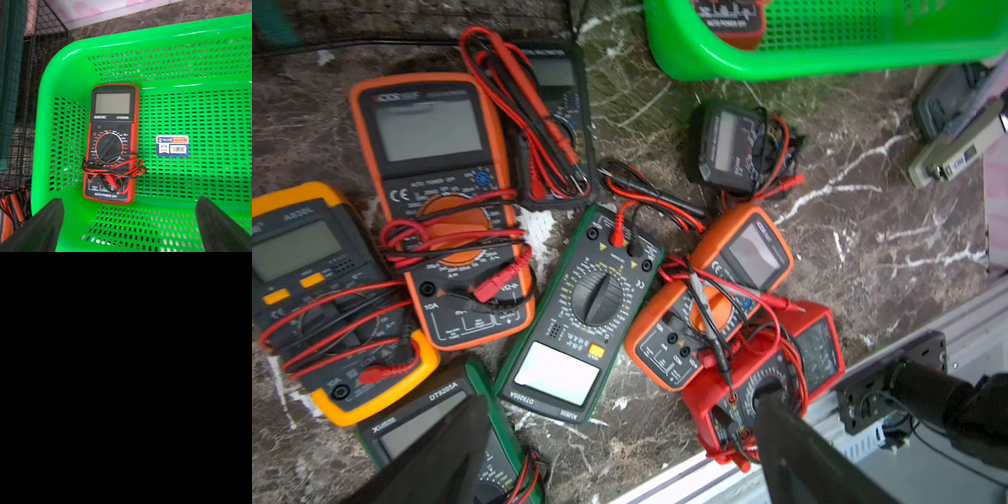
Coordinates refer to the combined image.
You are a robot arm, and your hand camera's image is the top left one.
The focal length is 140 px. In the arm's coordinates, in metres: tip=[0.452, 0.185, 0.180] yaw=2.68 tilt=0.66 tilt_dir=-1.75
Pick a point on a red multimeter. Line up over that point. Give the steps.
Red multimeter: at (112, 144)
Where the gripper would land: (148, 173)
Gap right in the image ≈ -0.054 m
Gap up in the image ≈ 0.046 m
Image right, in the arm's axes = (cos(yaw), sin(yaw)) = (cos(2.68), sin(2.68)) = (-0.895, 0.445)
Image up, in the arm's axes = (-sin(yaw), cos(yaw)) = (-0.445, -0.895)
Move = gap right × image right + gap up × image up = -0.054 × (-0.895, 0.445) + 0.046 × (-0.445, -0.895) = (0.028, -0.065) m
Goal = tip + move = (0.452, 0.185) + (0.028, -0.065) = (0.480, 0.120) m
Length of the move = √(0.028² + (-0.065)²) = 0.071 m
Lined up before the move (within 0.02 m)? 0.071 ≥ 0.02, so no
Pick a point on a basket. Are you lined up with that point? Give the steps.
Basket: at (223, 152)
Where the gripper would land: (148, 173)
Gap right in the image ≈ 0.121 m
Gap up in the image ≈ 0.035 m
Image right, in the arm's axes = (cos(yaw), sin(yaw)) = (cos(2.68), sin(2.68)) = (-0.895, 0.445)
Image up, in the arm's axes = (-sin(yaw), cos(yaw)) = (-0.445, -0.895)
Move = gap right × image right + gap up × image up = 0.121 × (-0.895, 0.445) + 0.035 × (-0.445, -0.895) = (-0.124, 0.023) m
Goal = tip + move = (0.452, 0.185) + (-0.124, 0.023) = (0.328, 0.208) m
Length of the move = √((-0.124)² + 0.023²) = 0.126 m
Lined up (within 0.02 m)? 0.126 ≥ 0.02, so no
